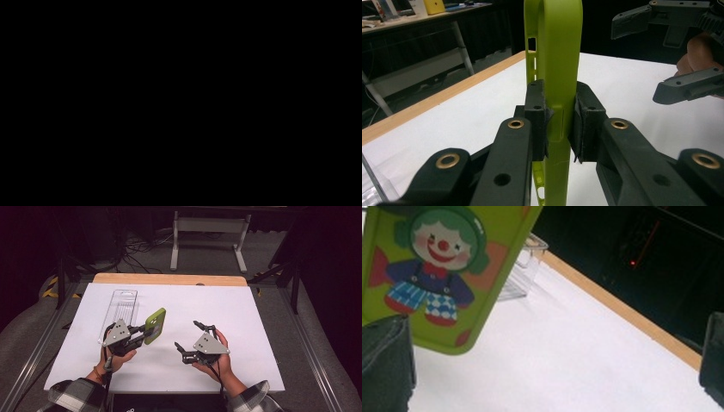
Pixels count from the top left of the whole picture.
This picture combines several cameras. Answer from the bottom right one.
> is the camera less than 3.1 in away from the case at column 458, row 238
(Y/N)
N
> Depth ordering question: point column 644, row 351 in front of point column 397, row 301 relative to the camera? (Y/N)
N
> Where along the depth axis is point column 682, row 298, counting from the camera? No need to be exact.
67 in
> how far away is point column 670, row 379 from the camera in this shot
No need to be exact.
15 in
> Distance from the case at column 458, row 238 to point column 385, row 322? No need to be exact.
4 in
